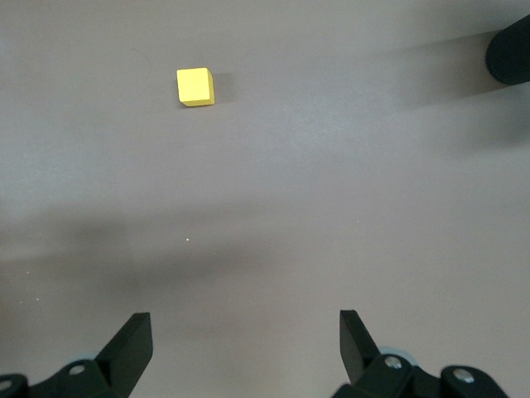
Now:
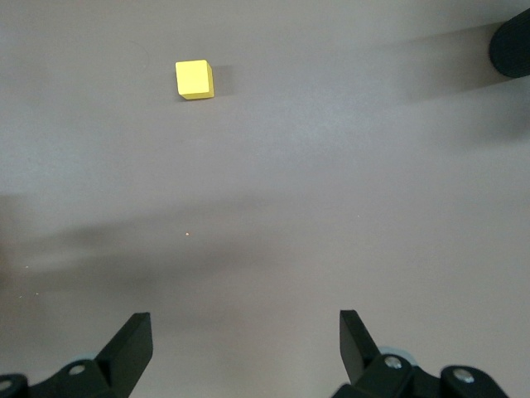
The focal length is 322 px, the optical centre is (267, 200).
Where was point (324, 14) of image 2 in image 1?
[323, 23]
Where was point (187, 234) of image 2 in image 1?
[187, 239]
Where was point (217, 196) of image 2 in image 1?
[217, 202]
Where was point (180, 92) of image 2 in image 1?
[181, 99]
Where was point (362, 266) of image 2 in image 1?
[361, 271]
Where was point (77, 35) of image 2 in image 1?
[80, 43]
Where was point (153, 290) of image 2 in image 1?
[153, 295]
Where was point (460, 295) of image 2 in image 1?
[460, 300]
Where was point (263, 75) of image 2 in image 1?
[263, 83]
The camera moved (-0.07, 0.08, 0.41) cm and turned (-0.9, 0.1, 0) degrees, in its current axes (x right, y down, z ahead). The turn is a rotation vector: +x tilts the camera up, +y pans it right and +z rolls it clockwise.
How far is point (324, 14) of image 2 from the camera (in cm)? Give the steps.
In image 1: (323, 23)
Lens distortion: small
With the camera's turn undone = (323, 23) rotated by (0.9, -0.1, 0) degrees = (323, 16)
Parallax in y = 16 − 14 = 2 px, too small to triangulate
Depth ≈ 53.4 cm
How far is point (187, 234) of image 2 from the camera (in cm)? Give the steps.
In image 1: (187, 239)
Lens distortion: small
With the camera's turn undone = (187, 239) rotated by (0.9, -0.1, 0) degrees = (187, 234)
Parallax in x = 187 − 187 = 0 px, too small to triangulate
Depth ≈ 58.9 cm
